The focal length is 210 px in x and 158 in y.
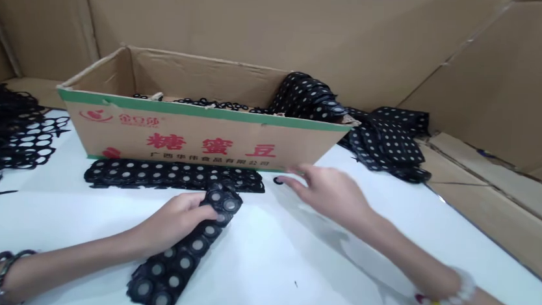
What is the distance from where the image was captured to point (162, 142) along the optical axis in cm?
28.4

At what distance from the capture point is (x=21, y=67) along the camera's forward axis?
0.347 m

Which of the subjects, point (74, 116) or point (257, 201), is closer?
point (74, 116)

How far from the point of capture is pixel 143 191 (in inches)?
11.18

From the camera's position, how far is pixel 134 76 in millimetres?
408

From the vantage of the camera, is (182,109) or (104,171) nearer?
(182,109)

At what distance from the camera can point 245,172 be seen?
0.374m

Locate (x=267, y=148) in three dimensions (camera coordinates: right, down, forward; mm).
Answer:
(-7, -8, 338)

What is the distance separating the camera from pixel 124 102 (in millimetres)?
209

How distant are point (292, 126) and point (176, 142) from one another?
0.174m

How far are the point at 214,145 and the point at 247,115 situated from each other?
86 millimetres

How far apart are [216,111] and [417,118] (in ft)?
2.043

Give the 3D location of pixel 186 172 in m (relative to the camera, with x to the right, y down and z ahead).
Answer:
(-0.136, 0.045, 0.323)

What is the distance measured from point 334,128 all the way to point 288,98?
0.600 feet

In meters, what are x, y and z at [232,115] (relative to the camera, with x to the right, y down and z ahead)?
(-0.050, -0.065, 0.263)

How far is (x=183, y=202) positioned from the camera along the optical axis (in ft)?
0.776

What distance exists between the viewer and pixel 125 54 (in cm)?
34.1

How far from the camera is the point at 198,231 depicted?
9.37 inches

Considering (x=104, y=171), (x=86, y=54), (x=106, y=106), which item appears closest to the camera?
(x=106, y=106)

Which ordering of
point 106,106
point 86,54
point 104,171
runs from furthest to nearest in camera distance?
point 86,54 > point 104,171 > point 106,106

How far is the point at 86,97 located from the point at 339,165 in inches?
20.06

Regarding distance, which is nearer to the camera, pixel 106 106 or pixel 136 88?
pixel 106 106

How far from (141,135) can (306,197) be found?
9.92 inches
